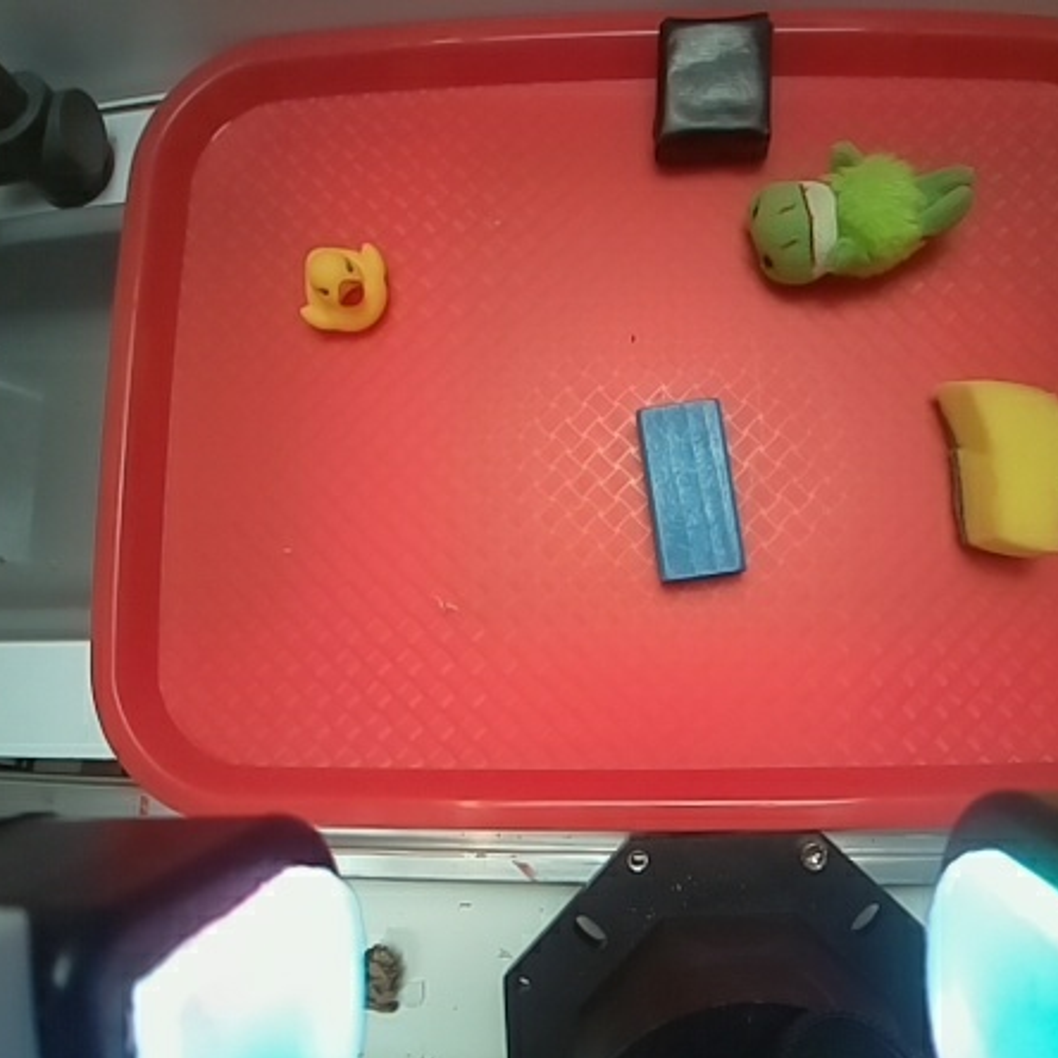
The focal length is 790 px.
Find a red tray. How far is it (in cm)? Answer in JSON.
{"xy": [608, 775], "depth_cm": 27.3}
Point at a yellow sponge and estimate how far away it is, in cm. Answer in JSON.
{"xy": [1013, 468], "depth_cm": 25.1}
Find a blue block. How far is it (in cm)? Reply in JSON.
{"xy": [692, 489], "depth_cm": 27.0}
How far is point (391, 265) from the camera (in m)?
0.293
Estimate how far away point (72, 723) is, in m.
0.281
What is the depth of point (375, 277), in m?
0.281
